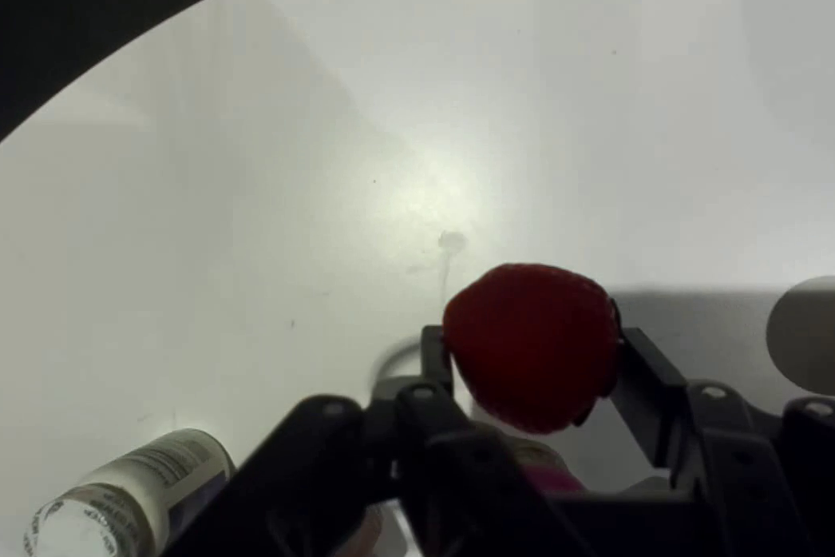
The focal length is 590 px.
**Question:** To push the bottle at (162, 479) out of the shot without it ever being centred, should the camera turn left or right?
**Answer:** Right.

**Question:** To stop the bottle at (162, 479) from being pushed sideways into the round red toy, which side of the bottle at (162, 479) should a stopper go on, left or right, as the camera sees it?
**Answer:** Right.

